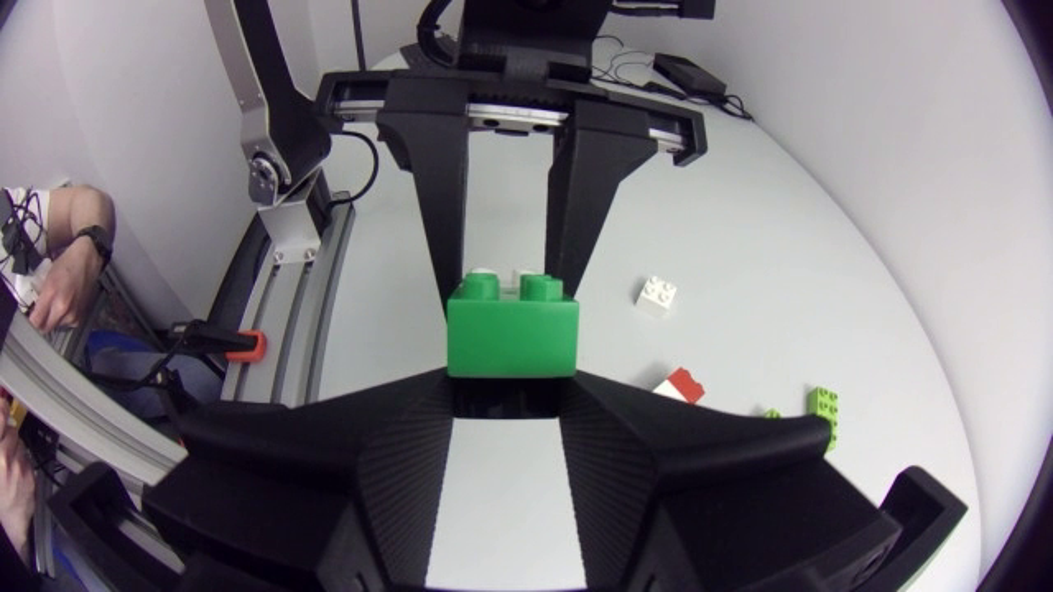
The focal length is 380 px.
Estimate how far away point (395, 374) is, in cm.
30.3
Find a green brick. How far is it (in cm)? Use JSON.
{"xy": [510, 328], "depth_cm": 9.2}
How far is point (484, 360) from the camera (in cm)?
9.1
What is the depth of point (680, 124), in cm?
14.0
